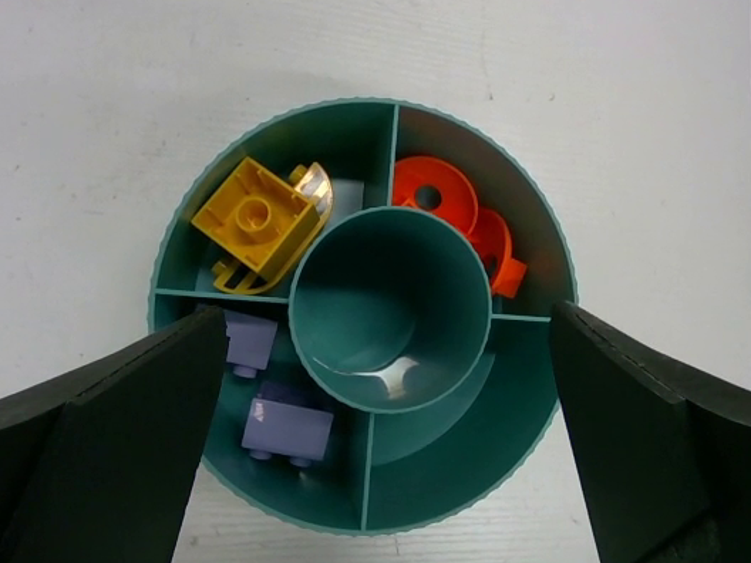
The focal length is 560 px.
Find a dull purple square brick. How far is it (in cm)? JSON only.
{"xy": [292, 431], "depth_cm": 21.2}
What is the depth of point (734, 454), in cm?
6.6
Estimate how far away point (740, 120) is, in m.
0.35
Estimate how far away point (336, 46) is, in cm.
29.8
